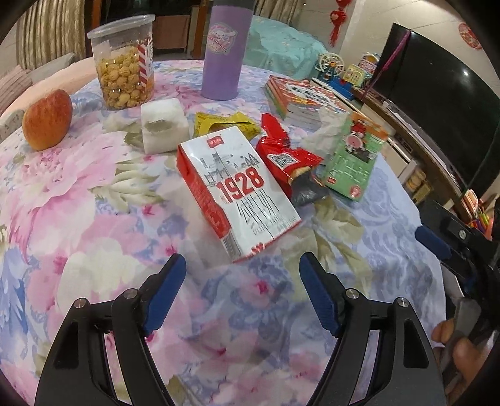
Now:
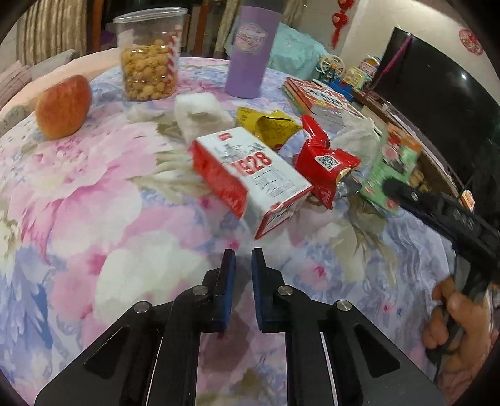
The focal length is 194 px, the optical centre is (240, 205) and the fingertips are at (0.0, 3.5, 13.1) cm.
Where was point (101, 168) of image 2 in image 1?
[72, 178]
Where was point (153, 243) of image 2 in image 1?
[102, 248]
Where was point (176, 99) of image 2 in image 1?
[141, 108]
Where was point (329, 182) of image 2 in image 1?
[282, 182]
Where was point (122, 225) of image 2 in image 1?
[80, 231]
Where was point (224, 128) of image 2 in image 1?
[179, 135]
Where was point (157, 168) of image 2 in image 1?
[116, 178]
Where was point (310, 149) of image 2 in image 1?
[264, 147]
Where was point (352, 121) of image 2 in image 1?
[329, 117]
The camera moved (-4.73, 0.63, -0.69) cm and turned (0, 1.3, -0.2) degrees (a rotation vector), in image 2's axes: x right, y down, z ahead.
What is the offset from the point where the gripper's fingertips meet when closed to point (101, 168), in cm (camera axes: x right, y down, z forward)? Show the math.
Match in image 1: (72, 178)
Lens distortion: too large to triangulate
Estimated depth ≈ 14.3 cm
Right of the camera ≈ -13.0 cm
Down from the camera ≈ -3.4 cm
From the fingertips = (right, down, depth) − fingertips = (-13.0, -3.4, 14.3) − (0.0, 3.5, 13.1) = (-13.0, -6.9, 1.2) cm
Would the fingertips close on that exact spot? no
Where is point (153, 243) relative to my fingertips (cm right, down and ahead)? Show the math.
Match in image 1: (102, 248)
Lens distortion: too large to triangulate
Estimated depth ≈ 11.8 cm
Right of the camera ≈ -5.8 cm
Down from the camera ≈ 2.5 cm
From the fingertips = (right, down, depth) − fingertips = (-5.8, 2.5, 11.8) − (0.0, 3.5, 13.1) = (-5.8, -1.0, -1.3) cm
Would the fingertips close on that exact spot? no
